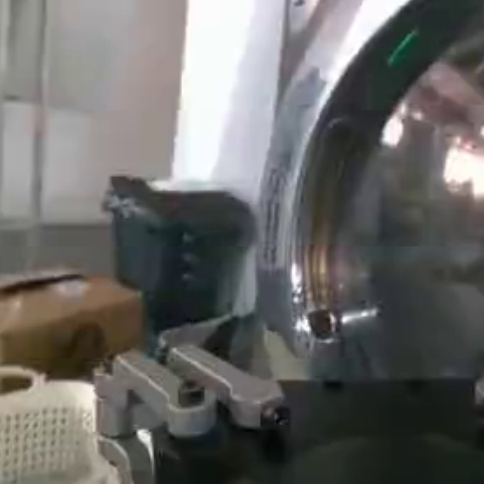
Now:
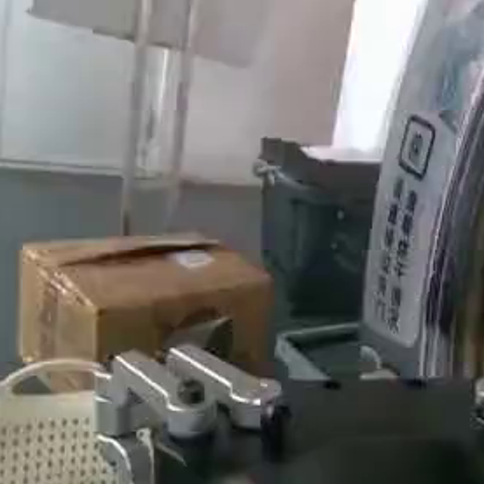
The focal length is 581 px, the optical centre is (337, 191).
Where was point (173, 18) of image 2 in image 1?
[26, 74]
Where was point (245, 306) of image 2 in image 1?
[124, 322]
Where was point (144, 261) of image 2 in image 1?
[26, 293]
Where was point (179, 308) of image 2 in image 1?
[68, 327]
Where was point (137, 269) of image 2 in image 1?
[22, 301]
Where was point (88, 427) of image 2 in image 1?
[17, 421]
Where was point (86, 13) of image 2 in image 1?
out of view
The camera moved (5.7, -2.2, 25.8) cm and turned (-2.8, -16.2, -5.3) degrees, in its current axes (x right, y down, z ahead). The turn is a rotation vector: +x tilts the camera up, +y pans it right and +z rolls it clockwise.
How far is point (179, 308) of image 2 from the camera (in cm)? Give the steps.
Match in image 1: (68, 327)
Lens distortion: small
Without the rotation = (68, 327) rotated by (2.8, 16.2, 5.3) degrees = (241, 271)
Disparity in x = 241 − 179 = 62 px
Pixels from centre = 241 − 337 = -96 px
Depth = (focal length × move right − pixels from centre × move ahead) / disparity = (581 × 5.7 − (-96) × 25.8) / 62 = (3311.7 − (-2476.8)) / 62 = 5788.5 / 62 = 93.4 cm
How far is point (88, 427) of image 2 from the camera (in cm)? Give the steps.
Match in image 1: (17, 421)
Lens distortion: small
Without the rotation = (17, 421) rotated by (2.8, 16.2, 5.3) degrees = (194, 347)
Disparity in x = 194 − 88 = 106 px
Pixels from centre = 194 − 337 = -143 px
Depth = (focal length × move right − pixels from centre × move ahead) / disparity = (581 × 5.7 − (-143) × 25.8) / 106 = (3311.7 − (-3689.4)) / 106 = 7001.1 / 106 = 66.0 cm
